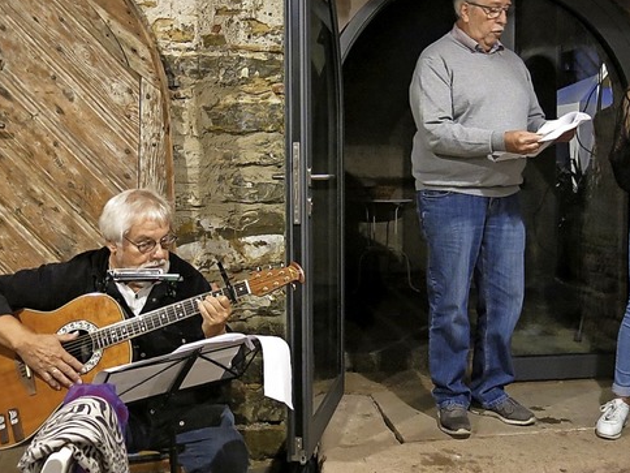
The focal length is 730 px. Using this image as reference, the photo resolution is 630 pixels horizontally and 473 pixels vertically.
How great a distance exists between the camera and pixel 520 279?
116 inches

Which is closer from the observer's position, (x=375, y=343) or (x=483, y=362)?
(x=483, y=362)

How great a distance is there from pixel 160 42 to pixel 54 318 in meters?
1.24

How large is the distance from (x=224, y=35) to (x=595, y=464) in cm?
219

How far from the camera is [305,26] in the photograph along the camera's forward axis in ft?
8.38

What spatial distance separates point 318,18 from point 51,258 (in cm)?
145

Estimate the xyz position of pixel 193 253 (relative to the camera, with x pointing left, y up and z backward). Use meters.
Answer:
(0.50, -0.07, -3.06)

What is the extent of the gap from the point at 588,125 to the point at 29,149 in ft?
9.00

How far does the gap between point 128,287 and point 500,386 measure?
1.60 metres

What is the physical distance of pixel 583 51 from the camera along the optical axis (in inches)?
147

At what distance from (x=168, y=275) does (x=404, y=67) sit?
7.24ft

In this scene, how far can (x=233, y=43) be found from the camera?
9.87 feet

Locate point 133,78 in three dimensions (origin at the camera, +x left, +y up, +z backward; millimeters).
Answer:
(732, 637, -2975)

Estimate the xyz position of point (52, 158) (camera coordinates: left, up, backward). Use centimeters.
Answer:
(105, 31, -298)

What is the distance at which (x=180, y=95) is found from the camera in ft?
9.85

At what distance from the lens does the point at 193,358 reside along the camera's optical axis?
218 cm

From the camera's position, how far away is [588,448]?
2.74 m

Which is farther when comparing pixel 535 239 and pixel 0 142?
pixel 535 239

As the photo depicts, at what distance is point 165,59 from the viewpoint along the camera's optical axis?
2.99m

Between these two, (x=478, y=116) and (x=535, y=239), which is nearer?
(x=478, y=116)

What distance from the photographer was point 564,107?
3800 millimetres
